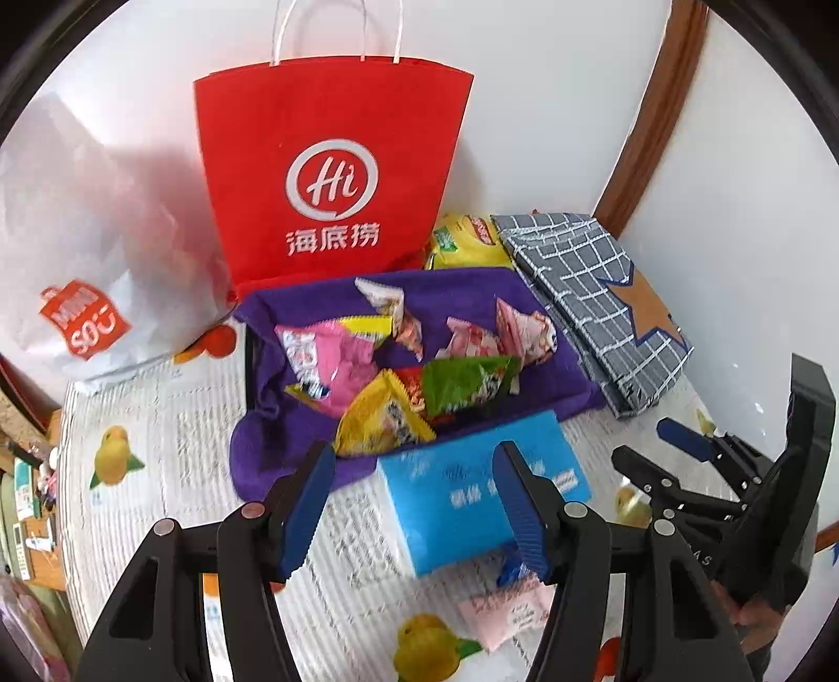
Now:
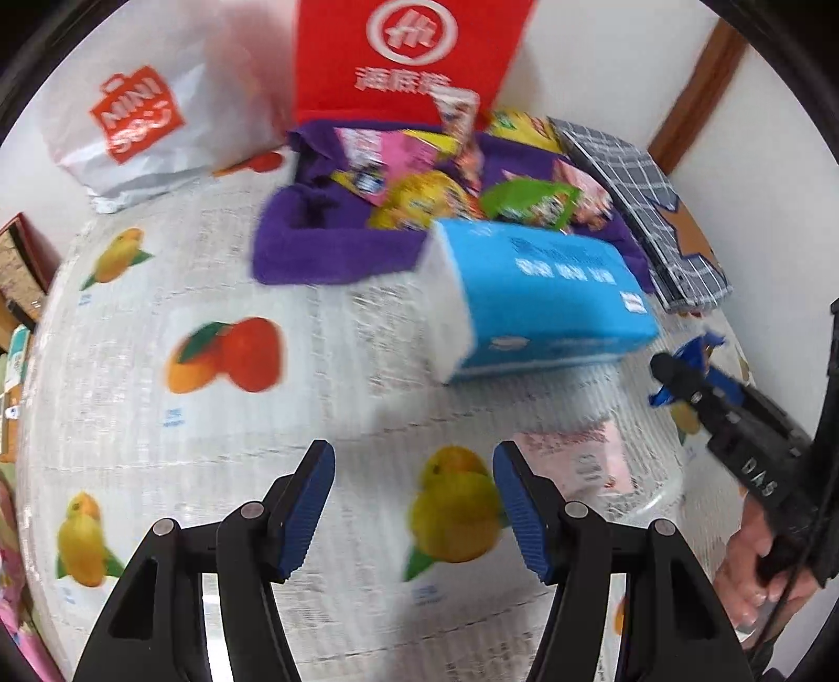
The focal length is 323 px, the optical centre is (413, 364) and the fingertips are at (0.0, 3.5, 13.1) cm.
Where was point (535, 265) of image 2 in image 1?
[465, 492]
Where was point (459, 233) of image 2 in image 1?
[398, 476]
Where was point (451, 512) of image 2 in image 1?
[423, 655]
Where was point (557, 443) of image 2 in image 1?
[496, 602]
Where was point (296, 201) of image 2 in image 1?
[256, 432]
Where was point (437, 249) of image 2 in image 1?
[383, 485]
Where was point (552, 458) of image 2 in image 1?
[492, 616]
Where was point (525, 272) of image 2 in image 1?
[455, 506]
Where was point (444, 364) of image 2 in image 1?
[402, 567]
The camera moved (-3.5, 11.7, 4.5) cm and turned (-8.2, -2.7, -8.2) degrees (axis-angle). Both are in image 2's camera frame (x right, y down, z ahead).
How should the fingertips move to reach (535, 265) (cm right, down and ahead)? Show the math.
In image 1: (465, 492)
Lens distortion: too large to triangulate
Depth ≈ 16.8 cm
Right of the camera ≈ 6.9 cm
Down from the camera ≈ -5.7 cm
From the fingertips = (right, down, depth) - fingertips = (6.9, -5.7, 16.8) - (0.0, 3.5, 13.1) = (6.9, -9.2, 3.7) cm
Is that point where the fingertips would close? no
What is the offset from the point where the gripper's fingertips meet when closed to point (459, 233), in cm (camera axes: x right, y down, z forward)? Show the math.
In image 1: (398, 476)
Lens distortion: too large to triangulate
Depth ≈ 17.0 cm
Right of the camera ≈ 2.5 cm
Down from the camera ≈ -7.4 cm
From the fingertips = (right, down, depth) - fingertips = (2.5, -7.4, 17.0) - (0.0, 3.5, 13.1) = (2.5, -10.9, 3.9) cm
Is that point where the fingertips would close? no
